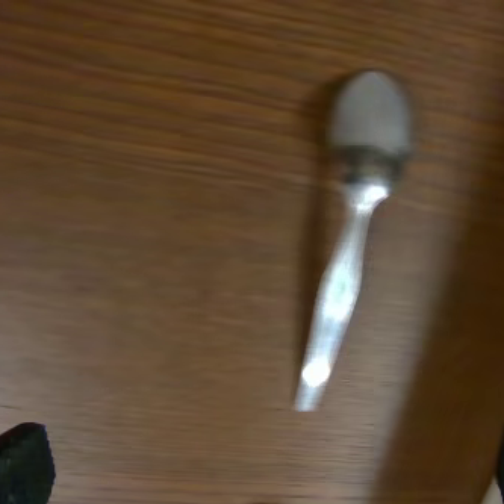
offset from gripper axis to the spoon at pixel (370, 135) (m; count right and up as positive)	[0.03, 0.04]
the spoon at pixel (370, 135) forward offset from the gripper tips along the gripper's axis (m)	0.10
